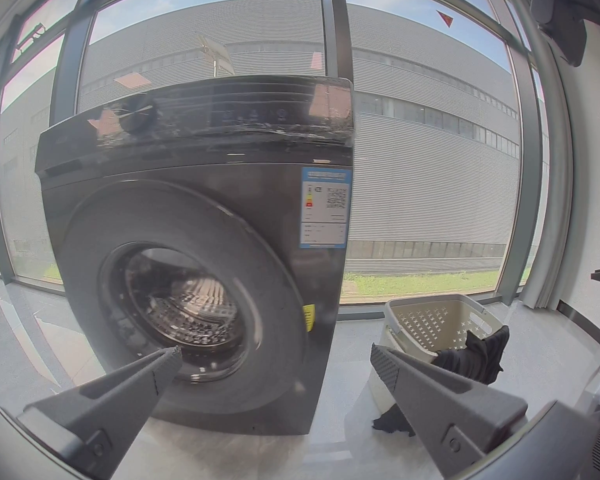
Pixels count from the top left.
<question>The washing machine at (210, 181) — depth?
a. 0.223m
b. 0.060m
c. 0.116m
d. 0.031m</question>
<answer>a</answer>
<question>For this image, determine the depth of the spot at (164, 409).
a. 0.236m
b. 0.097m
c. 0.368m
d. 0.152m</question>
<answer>c</answer>
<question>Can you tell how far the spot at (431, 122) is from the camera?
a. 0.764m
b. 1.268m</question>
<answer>a</answer>
